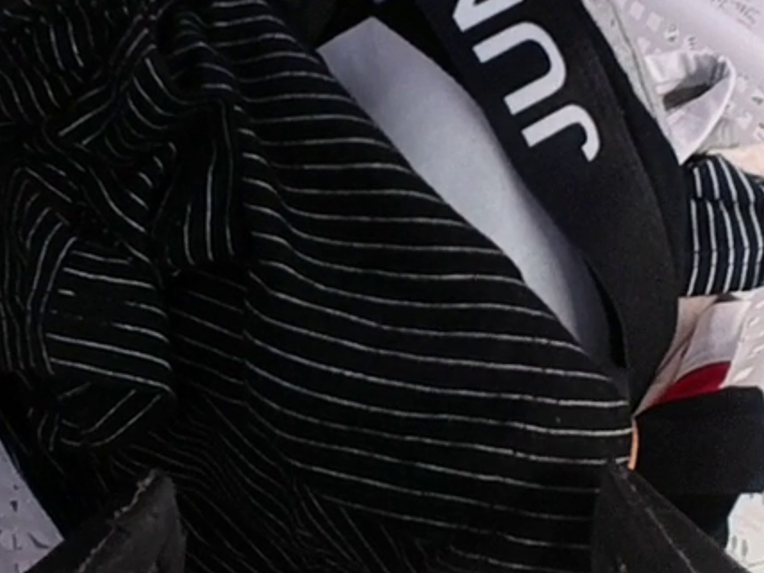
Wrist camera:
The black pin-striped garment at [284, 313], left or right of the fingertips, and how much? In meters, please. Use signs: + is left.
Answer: +0.019
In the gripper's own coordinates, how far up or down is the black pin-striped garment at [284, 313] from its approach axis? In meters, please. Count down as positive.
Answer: -0.022
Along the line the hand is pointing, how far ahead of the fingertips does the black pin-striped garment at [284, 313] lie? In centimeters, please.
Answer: 2.5
